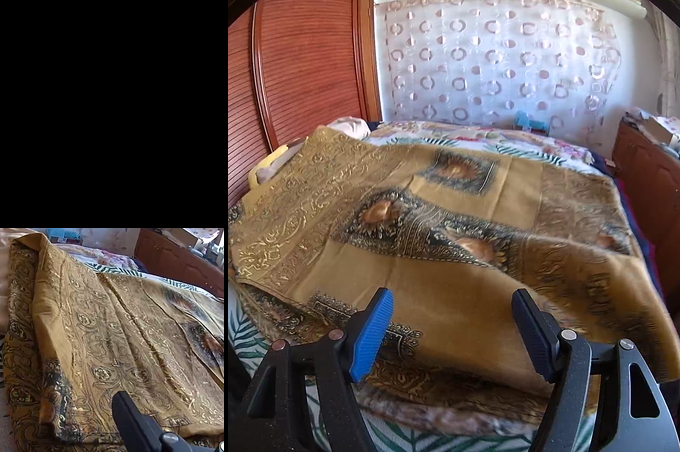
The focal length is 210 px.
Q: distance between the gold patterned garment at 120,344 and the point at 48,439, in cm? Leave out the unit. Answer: 14.3
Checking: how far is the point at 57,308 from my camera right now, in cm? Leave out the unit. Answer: 21.3
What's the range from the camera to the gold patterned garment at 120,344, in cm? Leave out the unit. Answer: 24.4
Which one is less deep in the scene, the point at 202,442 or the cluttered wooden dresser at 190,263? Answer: point at 202,442
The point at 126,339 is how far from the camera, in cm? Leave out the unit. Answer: 25.3
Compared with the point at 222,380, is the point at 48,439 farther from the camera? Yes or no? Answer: no
